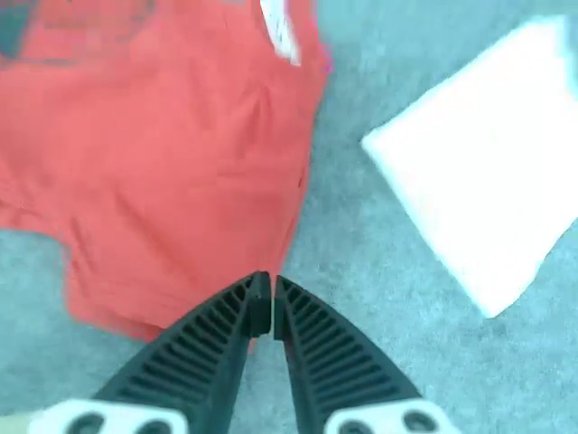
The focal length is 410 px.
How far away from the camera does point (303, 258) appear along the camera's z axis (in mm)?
249

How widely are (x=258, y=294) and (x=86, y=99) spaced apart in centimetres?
16.3

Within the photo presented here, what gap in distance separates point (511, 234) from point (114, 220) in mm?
250

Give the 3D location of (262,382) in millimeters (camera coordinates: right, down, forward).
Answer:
(-20, 95, 237)

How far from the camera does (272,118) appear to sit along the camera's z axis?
0.246 meters

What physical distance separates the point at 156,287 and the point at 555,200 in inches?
10.72

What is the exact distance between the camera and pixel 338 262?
0.255 metres

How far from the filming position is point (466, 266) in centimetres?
27.2

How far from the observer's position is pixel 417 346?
0.879ft

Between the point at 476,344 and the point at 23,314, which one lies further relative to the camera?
the point at 476,344

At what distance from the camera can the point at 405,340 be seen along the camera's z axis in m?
0.266

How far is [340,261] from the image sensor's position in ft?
0.839

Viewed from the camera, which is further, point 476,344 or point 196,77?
point 476,344

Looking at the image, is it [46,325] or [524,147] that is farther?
[524,147]

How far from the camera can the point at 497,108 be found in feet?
0.916

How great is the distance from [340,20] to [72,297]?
0.226 meters

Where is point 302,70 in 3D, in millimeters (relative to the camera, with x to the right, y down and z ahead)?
(4, -91, 252)
